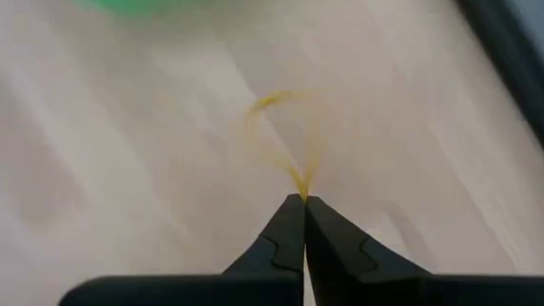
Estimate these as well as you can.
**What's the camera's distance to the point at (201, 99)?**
It's 22.1 centimetres away.

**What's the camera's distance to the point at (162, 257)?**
It's 22.2 centimetres away.

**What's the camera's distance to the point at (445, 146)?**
It's 22.4 centimetres away.

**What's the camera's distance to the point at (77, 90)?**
It's 21.9 centimetres away.

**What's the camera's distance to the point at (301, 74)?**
It's 22.2 centimetres away.

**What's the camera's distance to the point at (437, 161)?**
It's 22.4 centimetres away.

